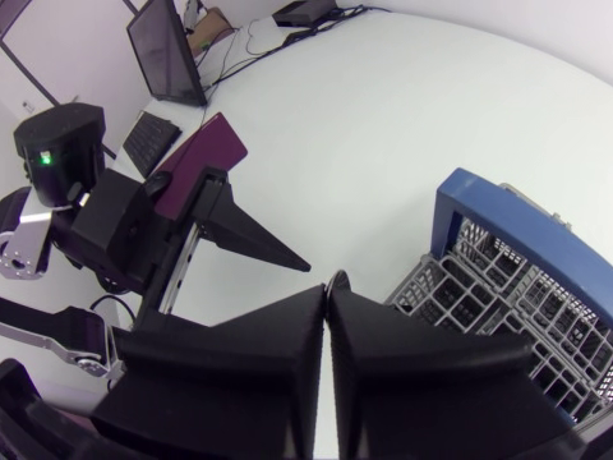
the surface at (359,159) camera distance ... 0.410 metres
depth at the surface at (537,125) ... 0.298 metres
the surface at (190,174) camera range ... 0.597 metres
